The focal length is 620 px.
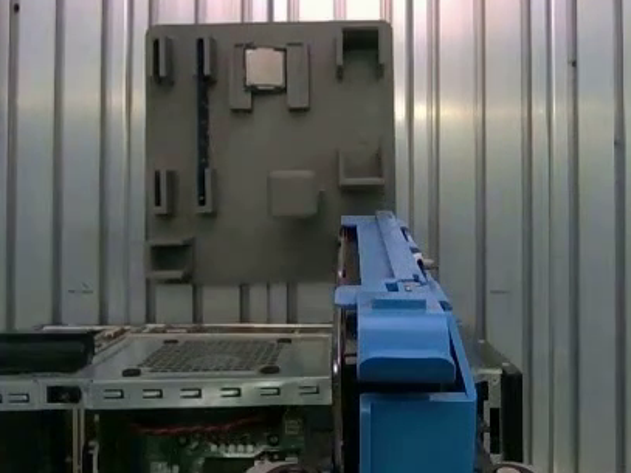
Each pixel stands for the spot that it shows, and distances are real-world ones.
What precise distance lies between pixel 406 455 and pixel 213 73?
44.0 centimetres

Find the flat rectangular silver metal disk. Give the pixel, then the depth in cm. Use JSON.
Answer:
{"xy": [265, 69], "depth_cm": 50.2}

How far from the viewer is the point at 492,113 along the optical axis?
0.511 m

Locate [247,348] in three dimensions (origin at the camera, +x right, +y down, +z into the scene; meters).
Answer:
(-0.045, 0.075, 0.424)

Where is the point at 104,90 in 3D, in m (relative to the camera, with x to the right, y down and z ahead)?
(-0.180, -0.125, 0.529)

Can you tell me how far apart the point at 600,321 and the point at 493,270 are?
10.1 centimetres

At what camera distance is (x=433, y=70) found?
51.5 cm

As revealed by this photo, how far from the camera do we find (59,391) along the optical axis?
0.358 m

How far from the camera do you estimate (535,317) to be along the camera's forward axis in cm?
51.6

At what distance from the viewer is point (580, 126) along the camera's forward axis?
19.99 inches

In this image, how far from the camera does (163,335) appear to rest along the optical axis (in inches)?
18.57

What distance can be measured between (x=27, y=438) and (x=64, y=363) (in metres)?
0.168

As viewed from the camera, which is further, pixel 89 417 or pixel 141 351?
pixel 89 417

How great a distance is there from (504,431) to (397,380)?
270 millimetres

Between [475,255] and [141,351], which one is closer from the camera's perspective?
[141,351]

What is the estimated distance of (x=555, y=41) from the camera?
19.96 inches

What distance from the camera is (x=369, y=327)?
0.379ft
